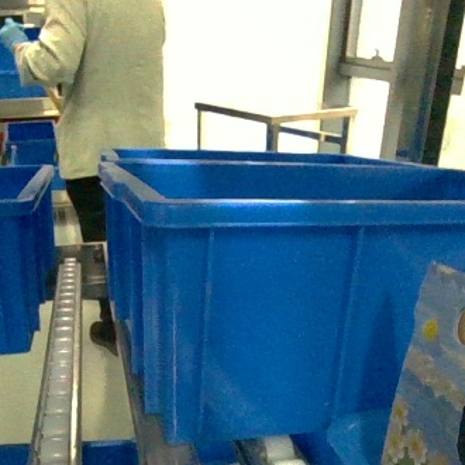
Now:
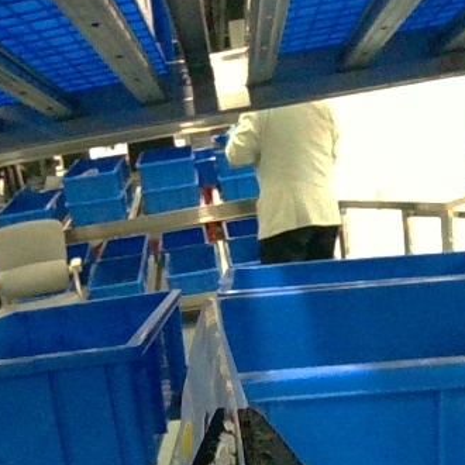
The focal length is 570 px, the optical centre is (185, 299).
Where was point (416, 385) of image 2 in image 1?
[343, 218]
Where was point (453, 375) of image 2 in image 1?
[373, 211]
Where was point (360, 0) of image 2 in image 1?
out of view
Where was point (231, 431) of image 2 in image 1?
on the gripper
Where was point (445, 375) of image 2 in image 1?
[368, 210]
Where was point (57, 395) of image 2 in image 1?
out of view
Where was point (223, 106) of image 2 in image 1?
out of view
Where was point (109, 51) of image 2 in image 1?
out of view
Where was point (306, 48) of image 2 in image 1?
out of view
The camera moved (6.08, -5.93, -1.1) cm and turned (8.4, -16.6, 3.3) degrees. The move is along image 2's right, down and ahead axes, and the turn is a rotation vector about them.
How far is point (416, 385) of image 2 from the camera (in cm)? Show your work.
Match in image 1: (343, 218)
Lens distortion: small
Corrected for the turn = (343, 218) rotated by (-8.4, 16.6, -3.3) degrees = (536, 282)
Disparity in x = 536 − 416 = 120 px
Pixels from centre = 536 − 185 = 351 px
Depth = (focal length × move right − pixels from centre × move ahead) / disparity = (570 × 6.08 − 351 × (-1.1)) / 120 = (3465.6 − (-386.1)) / 120 = 3851.7 / 120 = 32.1 cm
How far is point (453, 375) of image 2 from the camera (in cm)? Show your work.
Match in image 1: (373, 211)
Lens distortion: small
Corrected for the turn = (373, 211) rotated by (-8.4, 16.6, -3.3) degrees = (573, 272)
Disparity in x = 573 − 453 = 120 px
Pixels from centre = 573 − 185 = 388 px
Depth = (focal length × move right − pixels from centre × move ahead) / disparity = (570 × 6.08 − 388 × (-1.1)) / 120 = (3465.6 − (-426.8)) / 120 = 3892.4 / 120 = 32.4 cm
